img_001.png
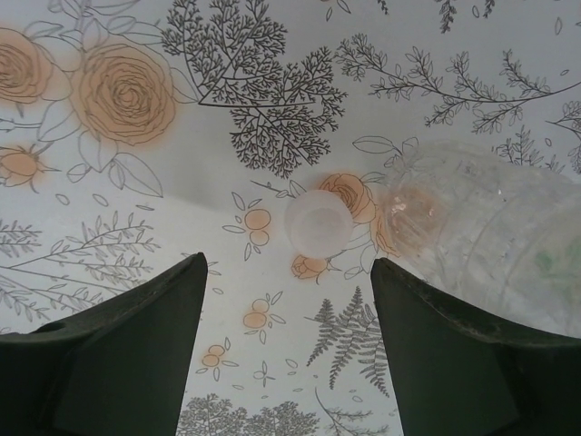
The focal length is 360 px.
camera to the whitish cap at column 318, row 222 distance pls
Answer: 7.1 inches
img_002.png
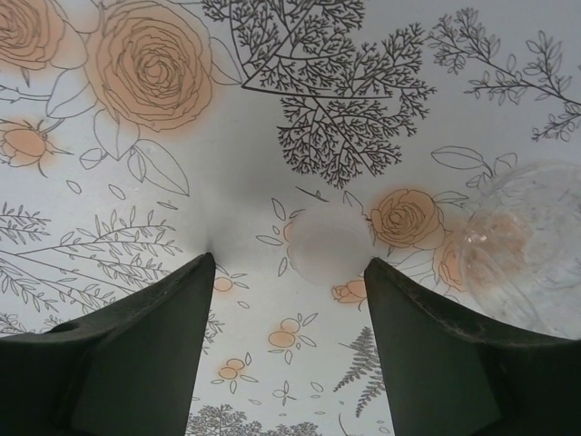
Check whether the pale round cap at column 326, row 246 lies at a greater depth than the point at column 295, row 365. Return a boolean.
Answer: false
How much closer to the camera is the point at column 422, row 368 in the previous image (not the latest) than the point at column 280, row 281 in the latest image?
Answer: 2.6 inches
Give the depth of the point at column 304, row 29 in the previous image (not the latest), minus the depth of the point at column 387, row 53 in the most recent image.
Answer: 1.3 inches
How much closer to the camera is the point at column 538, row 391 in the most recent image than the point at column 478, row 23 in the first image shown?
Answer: 4.2 inches
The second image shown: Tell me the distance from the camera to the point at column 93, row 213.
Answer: 5.5 inches
